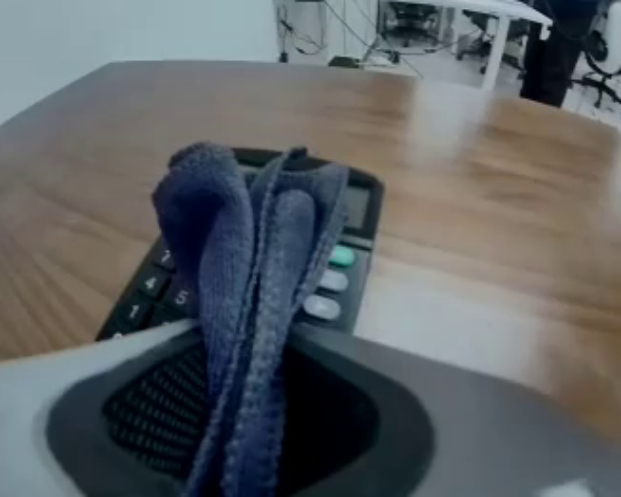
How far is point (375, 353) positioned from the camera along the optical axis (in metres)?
0.09

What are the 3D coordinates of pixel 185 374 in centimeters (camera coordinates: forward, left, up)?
(8.1, 3.6, -4.0)

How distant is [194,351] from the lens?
8.6 centimetres

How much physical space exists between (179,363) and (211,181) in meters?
0.07

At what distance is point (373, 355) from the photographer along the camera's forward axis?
0.278 ft

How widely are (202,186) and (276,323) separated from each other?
59 mm

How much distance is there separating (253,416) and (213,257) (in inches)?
2.19

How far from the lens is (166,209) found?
10.8cm

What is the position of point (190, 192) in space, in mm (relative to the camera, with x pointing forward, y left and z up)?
(106, 47, 21)

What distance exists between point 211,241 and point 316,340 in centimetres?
5.1

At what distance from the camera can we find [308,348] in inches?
3.63

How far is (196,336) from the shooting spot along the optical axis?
0.300 ft

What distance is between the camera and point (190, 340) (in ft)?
0.29

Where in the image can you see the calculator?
(337, 262)

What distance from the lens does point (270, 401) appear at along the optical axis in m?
0.09
